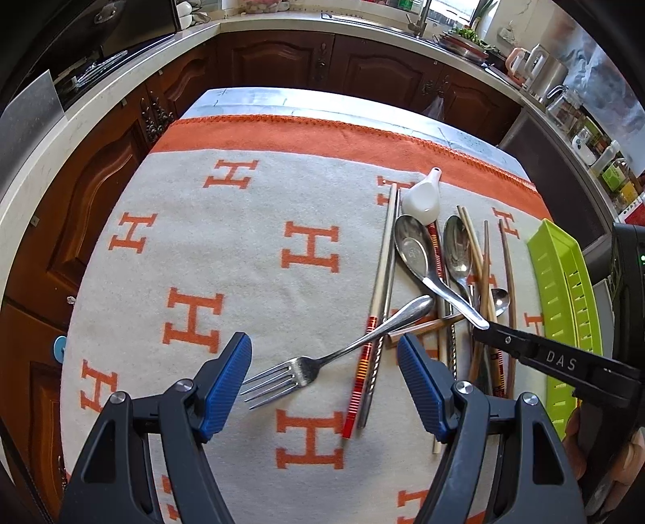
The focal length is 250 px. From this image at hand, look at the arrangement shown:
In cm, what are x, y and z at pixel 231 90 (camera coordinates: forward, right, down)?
(32.6, -15.7, -32.2)

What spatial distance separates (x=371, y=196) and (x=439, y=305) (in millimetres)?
125

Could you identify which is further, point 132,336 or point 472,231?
point 472,231

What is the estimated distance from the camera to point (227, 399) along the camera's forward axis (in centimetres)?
8.2

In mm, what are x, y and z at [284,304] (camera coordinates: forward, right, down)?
(178, -27, 23)

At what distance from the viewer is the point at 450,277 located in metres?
0.208

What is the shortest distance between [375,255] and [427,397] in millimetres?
147

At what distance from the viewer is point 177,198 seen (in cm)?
20.6

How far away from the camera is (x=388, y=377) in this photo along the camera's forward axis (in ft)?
0.541

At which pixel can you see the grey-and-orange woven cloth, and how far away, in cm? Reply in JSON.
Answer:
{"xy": [250, 258], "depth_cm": 19.0}

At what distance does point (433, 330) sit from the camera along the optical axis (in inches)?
7.10

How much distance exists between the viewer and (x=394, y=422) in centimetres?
15.0

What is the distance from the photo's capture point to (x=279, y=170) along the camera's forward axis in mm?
236

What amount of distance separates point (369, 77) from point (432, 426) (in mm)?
882

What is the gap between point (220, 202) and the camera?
20.9 centimetres

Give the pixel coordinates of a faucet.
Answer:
(421, 17)

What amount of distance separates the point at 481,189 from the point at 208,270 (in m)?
0.355

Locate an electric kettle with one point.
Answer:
(542, 70)

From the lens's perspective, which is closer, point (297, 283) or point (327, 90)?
point (297, 283)

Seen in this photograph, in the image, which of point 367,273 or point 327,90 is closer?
point 367,273

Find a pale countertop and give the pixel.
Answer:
(100, 105)
